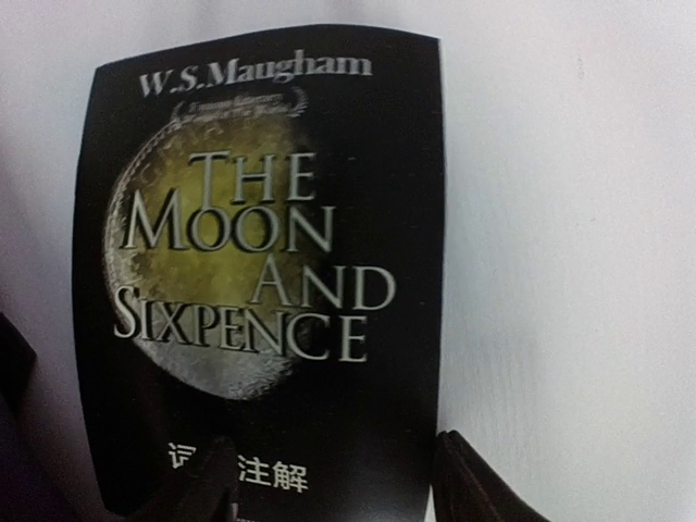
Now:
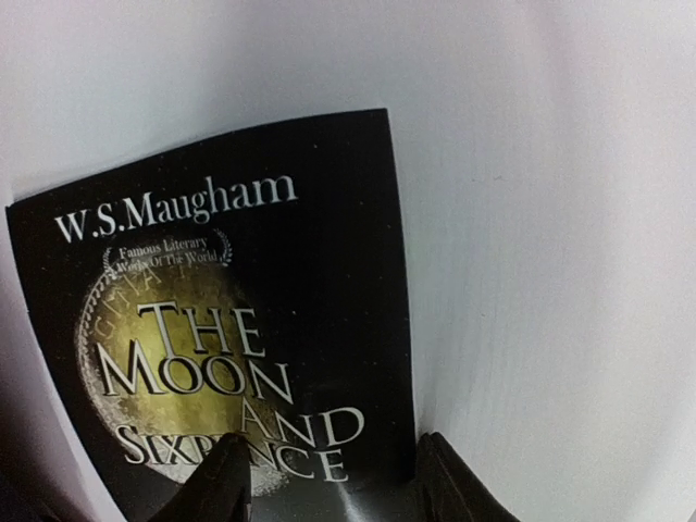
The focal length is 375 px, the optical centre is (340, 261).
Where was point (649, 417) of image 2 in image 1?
out of view
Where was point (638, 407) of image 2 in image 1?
out of view
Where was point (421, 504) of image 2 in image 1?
on the gripper
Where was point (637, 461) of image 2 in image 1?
out of view
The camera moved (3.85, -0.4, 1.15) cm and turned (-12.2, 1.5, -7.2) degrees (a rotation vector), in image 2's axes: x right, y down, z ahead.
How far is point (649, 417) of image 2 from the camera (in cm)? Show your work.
In image 1: out of view, so can't triangulate
Depth ≈ 9.3 cm
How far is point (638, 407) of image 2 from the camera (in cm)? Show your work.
In image 1: out of view, so can't triangulate
Depth ≈ 9.2 cm
